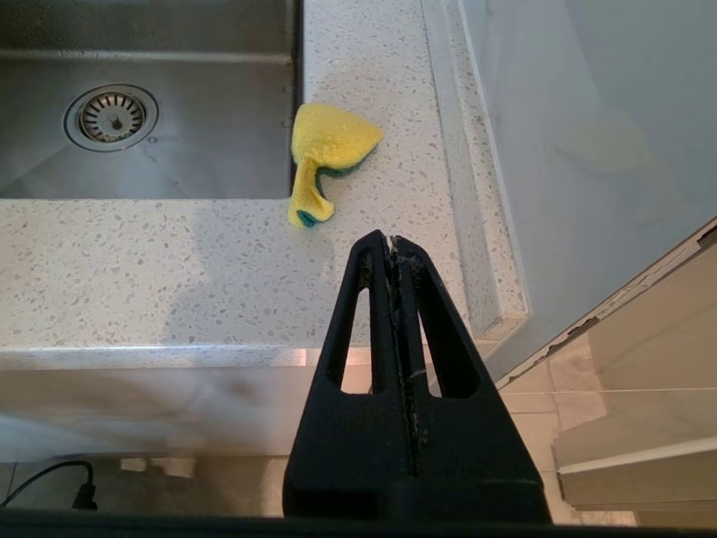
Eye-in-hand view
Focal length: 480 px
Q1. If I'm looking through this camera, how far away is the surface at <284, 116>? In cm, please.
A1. 61.0 centimetres

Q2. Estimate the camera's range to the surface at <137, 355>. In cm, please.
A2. 22.6 centimetres

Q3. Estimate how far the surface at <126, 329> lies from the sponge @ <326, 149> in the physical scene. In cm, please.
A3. 14.2 centimetres

